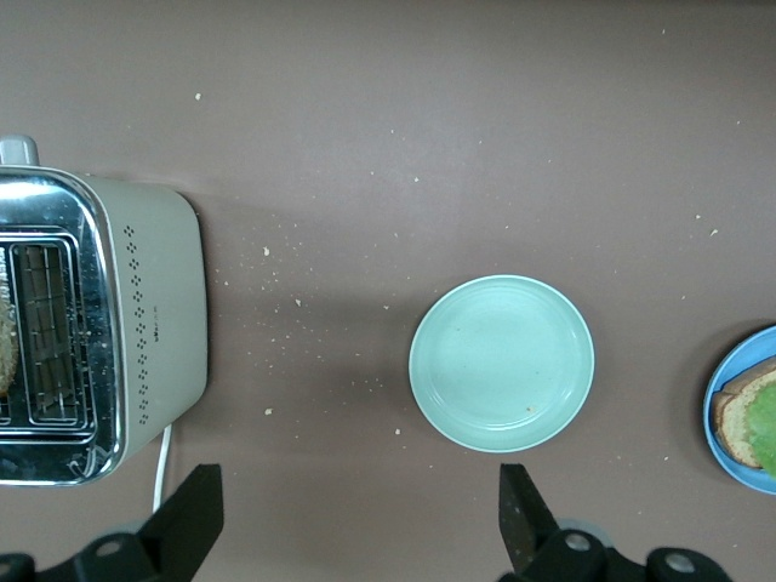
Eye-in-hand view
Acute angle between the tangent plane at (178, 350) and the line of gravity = 1 degree
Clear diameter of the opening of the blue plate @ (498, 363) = 18 cm
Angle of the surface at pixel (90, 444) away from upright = 78 degrees
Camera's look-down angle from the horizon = 82 degrees
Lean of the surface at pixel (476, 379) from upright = 88 degrees
